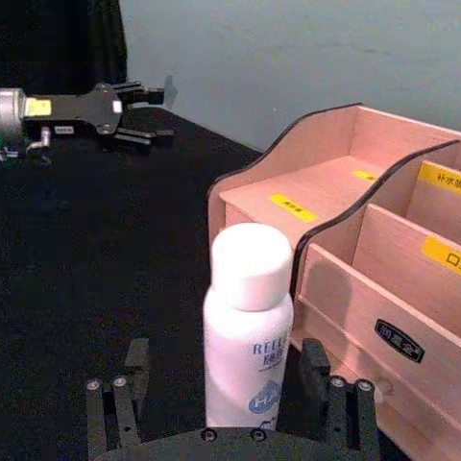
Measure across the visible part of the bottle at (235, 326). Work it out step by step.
Physical size ≈ 4.2 cm
Endpoints: (203, 326), (291, 326)
Apparent size = 291 - 203 = 88 px
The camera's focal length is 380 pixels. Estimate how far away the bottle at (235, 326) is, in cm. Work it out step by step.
Distance = focal length * physical size / apparent size = 380 * 4.2 / 88 = 18.1 cm
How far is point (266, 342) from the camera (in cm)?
17.1
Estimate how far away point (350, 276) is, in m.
0.234
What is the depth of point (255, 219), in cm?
30.4
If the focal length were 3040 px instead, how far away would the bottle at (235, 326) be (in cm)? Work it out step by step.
Distance = focal length * physical size / apparent size = 3040 * 4.2 / 88 = 145.1 cm
